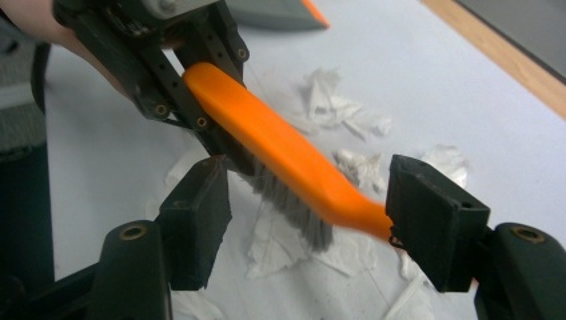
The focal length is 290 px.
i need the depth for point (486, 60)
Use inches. 14.4 inches
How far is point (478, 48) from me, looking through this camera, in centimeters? 41.1 centimeters
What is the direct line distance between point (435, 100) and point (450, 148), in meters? 0.086 meters
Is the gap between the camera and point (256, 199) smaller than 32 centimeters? yes
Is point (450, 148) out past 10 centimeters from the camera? yes
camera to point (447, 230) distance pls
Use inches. 2.8 inches
